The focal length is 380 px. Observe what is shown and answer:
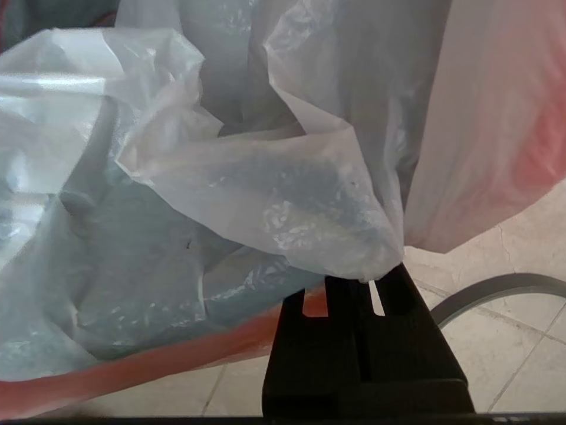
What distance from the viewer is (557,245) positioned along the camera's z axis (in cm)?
35.5

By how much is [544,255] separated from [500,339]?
4.01 inches

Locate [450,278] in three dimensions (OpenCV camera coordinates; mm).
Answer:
(167, 66, 366)

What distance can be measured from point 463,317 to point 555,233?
123 mm

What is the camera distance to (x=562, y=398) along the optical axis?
416 millimetres

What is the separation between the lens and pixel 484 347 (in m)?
0.39

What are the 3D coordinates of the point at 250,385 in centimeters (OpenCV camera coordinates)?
(-3.4, 18.4, 40.1)

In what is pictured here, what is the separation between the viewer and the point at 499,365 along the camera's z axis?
39.9 cm

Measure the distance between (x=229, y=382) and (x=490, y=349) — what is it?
282 millimetres

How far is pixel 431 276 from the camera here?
0.36m

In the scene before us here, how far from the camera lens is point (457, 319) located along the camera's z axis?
15.00 inches

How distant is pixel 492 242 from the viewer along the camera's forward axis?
356mm

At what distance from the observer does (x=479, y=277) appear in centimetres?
36.6
